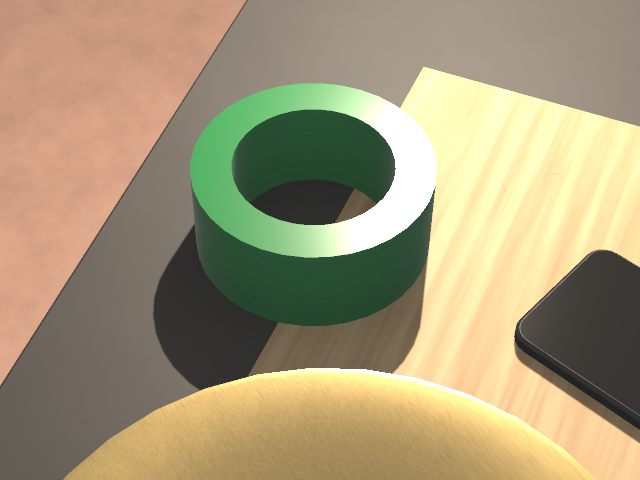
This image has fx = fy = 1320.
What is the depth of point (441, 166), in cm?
67.6
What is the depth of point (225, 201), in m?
0.592
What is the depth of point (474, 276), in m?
0.627
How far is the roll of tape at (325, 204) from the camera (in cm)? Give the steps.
True span ≈ 10.9 cm
Opposite edges: (193, 204), (433, 204)
Span in pixels = 433 - 193 = 240 px
Distance from the camera = focal length * true span / span in pixels = 1320 * 10.9 / 240 = 60.0 cm
